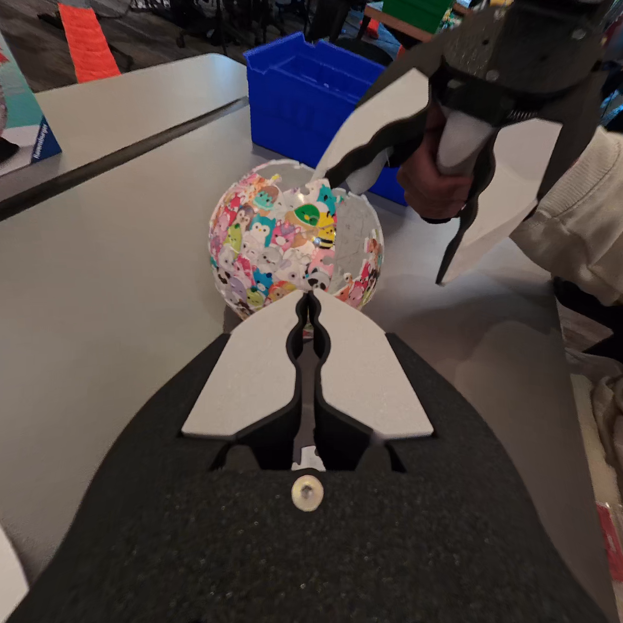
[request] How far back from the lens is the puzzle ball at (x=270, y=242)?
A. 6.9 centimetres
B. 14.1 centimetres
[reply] B.
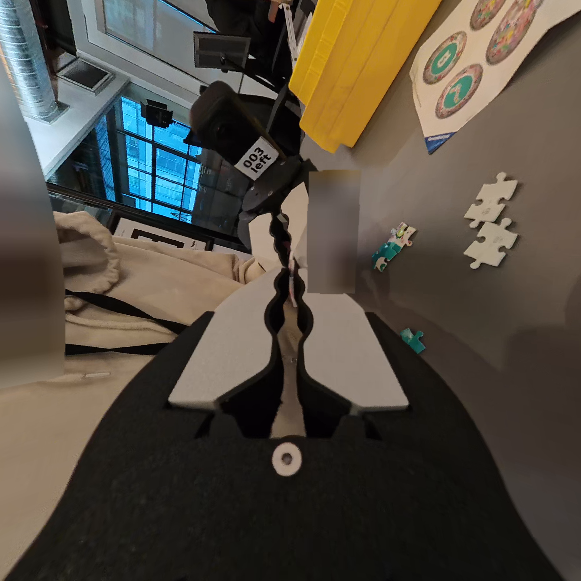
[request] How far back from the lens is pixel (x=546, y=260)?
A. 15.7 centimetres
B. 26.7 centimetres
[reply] A.
